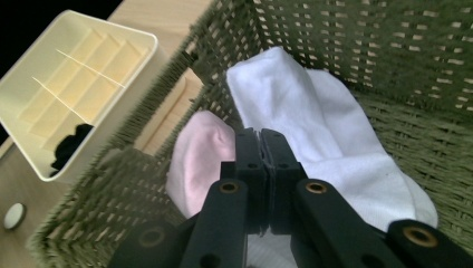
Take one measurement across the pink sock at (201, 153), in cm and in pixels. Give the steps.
True span: about 7.9 cm
Opposite edges: (171, 198), (223, 122)
Span in the image = sqrt((223 - 171)^2 + (198 - 122)^2) = 92 px
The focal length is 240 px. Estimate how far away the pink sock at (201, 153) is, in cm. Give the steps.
Depth = focal length * true span / span in the image = 240 * 7.9 / 92 = 20.6 cm
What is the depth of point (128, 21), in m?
0.479
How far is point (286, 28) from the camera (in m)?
0.229
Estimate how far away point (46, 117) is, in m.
0.360
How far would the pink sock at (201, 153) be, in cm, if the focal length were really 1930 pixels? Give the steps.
Depth = focal length * true span / span in the image = 1930 * 7.9 / 92 = 165.7 cm
